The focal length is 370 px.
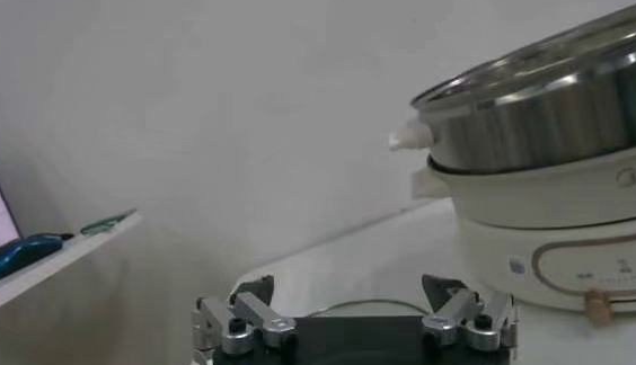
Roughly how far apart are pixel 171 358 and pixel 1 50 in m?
0.75

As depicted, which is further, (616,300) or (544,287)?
(544,287)

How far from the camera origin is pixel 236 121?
734mm

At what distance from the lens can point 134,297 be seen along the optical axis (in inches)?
33.67

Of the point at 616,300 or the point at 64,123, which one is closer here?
the point at 616,300

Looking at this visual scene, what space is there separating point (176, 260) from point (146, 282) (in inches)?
3.82

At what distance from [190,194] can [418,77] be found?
0.51 meters

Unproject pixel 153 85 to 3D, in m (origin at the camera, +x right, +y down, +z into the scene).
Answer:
(-0.318, -0.188, 0.732)

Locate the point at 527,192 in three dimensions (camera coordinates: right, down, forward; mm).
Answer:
(170, 8, 298)

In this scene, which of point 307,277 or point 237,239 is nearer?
point 307,277

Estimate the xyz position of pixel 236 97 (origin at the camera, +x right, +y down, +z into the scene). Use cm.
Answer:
(-15.6, -16.2, 72.2)

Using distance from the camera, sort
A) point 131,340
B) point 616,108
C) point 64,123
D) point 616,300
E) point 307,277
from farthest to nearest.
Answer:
point 131,340, point 64,123, point 307,277, point 616,300, point 616,108

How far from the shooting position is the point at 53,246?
21.91 inches

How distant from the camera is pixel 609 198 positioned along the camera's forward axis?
0.873ft

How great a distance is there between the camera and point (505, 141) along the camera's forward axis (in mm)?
294

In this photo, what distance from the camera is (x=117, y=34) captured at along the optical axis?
0.72 metres

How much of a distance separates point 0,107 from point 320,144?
0.66 metres

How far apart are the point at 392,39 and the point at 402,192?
0.28m

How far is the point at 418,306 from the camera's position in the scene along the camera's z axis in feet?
1.37

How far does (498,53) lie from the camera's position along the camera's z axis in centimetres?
65.5

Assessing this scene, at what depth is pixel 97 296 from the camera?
0.86 m

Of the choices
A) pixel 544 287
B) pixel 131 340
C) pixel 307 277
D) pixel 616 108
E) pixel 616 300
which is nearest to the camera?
pixel 616 108
